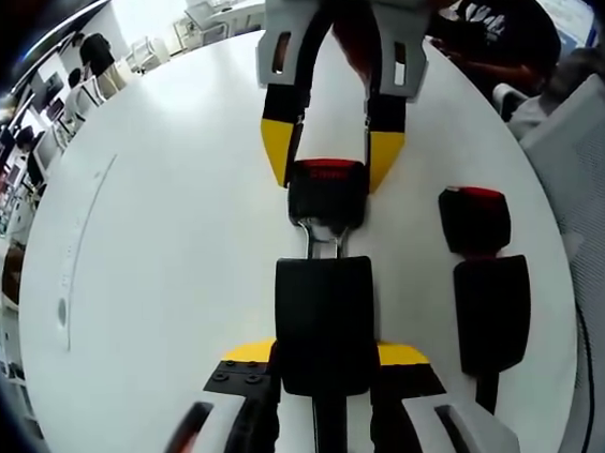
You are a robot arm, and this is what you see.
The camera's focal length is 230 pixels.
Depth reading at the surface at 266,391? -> 6.2 centimeters
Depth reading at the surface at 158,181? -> 19.5 centimeters
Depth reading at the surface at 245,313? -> 13.1 centimeters
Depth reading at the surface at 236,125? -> 21.1 centimeters
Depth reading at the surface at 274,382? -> 7.2 centimeters
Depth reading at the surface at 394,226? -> 14.2 centimeters
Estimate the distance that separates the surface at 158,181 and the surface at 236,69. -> 22.7 centimeters
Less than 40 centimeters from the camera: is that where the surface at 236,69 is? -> yes
